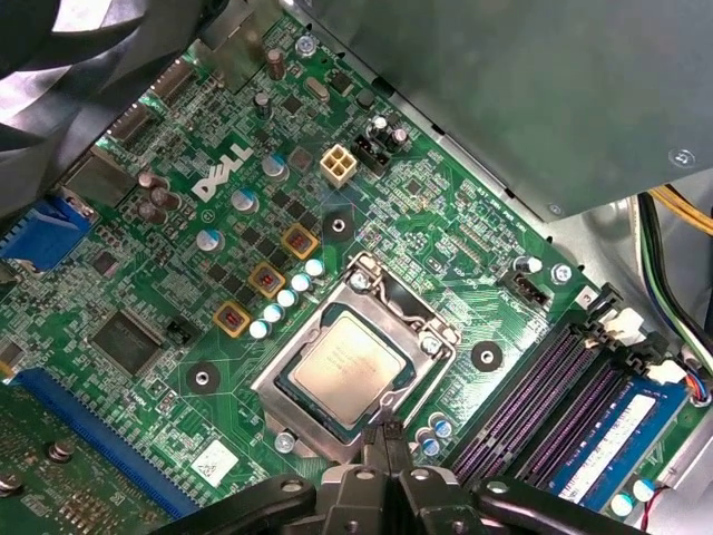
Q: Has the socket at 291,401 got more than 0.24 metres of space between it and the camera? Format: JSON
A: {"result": false}
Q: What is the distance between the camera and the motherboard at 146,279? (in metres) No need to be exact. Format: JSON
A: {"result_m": 0.16}
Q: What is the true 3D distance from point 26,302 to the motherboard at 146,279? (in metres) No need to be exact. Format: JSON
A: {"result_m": 0.04}
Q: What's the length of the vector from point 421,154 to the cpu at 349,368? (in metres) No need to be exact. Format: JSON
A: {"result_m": 0.09}
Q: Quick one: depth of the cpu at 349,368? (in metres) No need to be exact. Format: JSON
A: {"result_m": 0.16}
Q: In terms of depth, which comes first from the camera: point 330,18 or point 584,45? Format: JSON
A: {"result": "point 584,45"}
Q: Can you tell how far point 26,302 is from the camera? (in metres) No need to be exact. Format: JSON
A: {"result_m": 0.16}
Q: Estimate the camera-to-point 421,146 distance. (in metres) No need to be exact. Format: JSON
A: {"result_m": 0.17}
